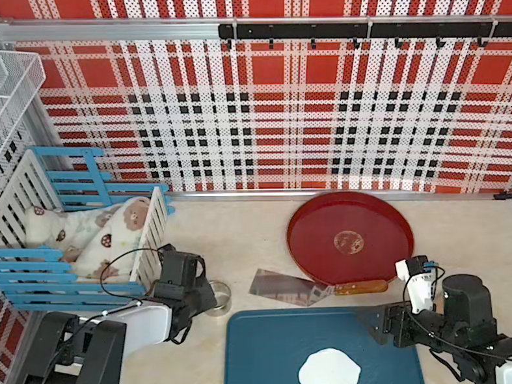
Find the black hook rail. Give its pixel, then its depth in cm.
(479, 31), 90.5 cm
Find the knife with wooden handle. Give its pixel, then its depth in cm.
(306, 292), 105.3 cm
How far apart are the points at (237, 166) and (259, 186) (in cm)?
8.0
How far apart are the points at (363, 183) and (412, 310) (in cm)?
57.4
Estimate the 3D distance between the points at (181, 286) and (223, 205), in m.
0.473
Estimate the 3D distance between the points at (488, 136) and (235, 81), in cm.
62.1
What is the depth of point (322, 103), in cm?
108.6
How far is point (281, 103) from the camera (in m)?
1.085
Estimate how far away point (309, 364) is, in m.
0.935
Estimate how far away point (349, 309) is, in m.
1.000
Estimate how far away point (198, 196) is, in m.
1.316
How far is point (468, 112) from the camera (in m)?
1.108
